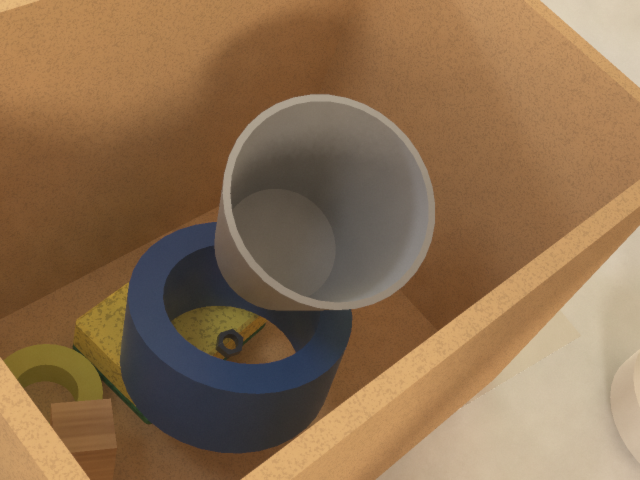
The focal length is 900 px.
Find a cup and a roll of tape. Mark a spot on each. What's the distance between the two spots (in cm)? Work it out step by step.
Cup: pixel (322, 207), depth ≈ 44.9 cm
Roll of tape: pixel (206, 383), depth ≈ 39.2 cm
Gap in the image plane ≈ 9.4 cm
Depth gap = 44.9 - 39.2 = 5.7 cm
Straight-line distance = √(gap in the image plane² + depth gap²) = √(9.4² + 5.7²) = 11.0 cm
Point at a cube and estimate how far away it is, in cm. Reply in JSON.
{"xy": [87, 435], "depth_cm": 41.3}
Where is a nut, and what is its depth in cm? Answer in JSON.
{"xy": [232, 336], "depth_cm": 48.0}
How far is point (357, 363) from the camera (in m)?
0.534
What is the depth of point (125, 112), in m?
0.420
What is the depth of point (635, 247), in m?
0.663
